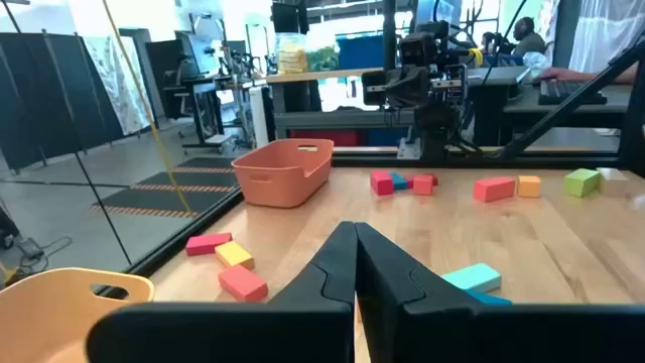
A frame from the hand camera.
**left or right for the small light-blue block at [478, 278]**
right

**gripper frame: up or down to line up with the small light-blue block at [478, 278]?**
down

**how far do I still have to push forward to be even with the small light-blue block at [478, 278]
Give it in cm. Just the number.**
19.2

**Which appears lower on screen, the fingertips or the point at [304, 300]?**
the point at [304, 300]

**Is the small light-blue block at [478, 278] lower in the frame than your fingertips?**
yes

